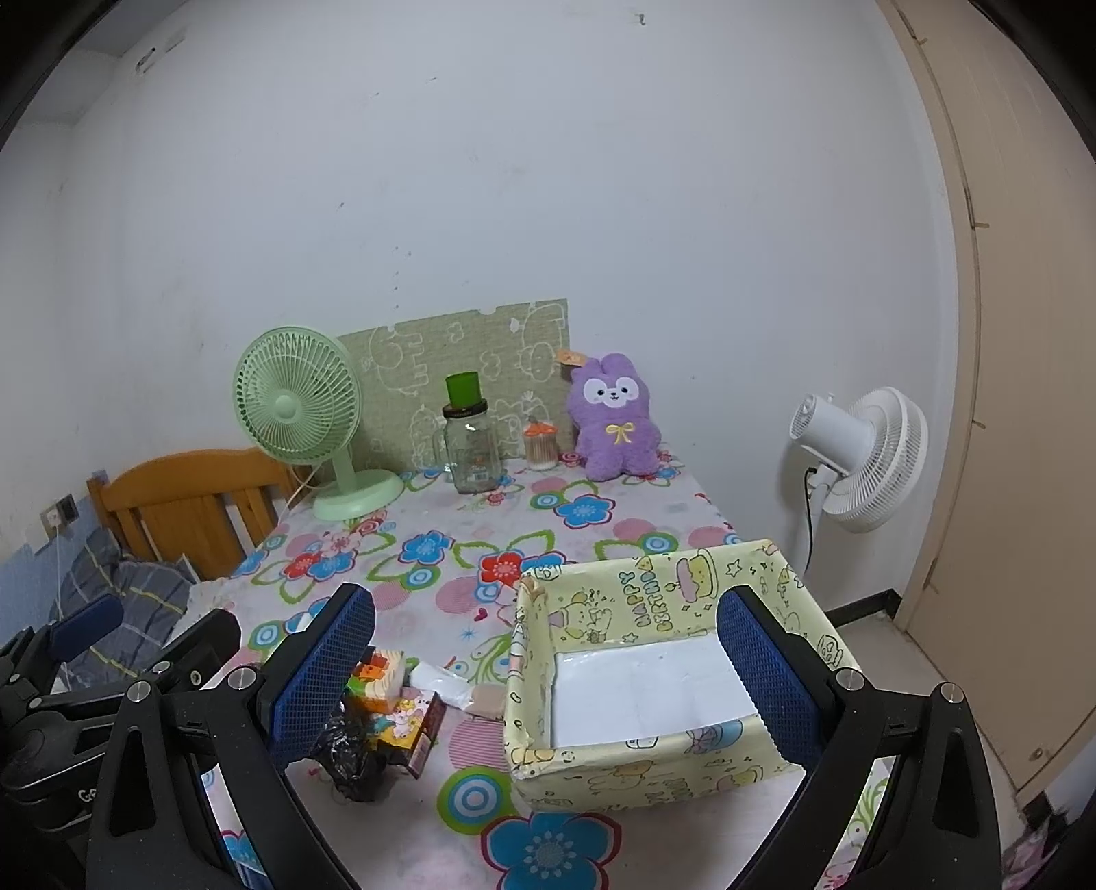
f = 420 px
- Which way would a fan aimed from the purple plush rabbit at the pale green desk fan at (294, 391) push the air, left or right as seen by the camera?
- left
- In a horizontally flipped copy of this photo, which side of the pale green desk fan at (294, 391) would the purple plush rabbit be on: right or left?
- left
